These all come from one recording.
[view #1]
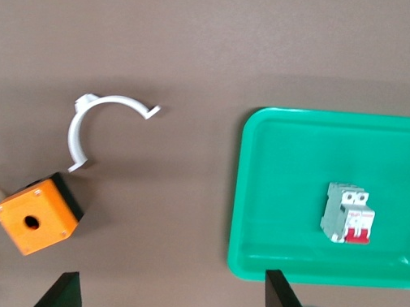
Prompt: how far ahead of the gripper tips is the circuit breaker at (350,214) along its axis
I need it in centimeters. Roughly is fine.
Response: 24

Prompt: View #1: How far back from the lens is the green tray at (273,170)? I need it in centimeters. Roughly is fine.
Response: 45

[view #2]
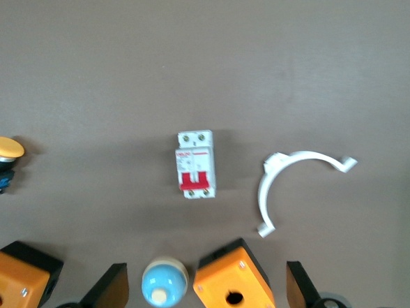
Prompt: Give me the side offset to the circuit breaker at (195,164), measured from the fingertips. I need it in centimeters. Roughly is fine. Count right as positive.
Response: -2

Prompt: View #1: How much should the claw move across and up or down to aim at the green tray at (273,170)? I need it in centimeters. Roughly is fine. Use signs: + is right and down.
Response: (13, -1)

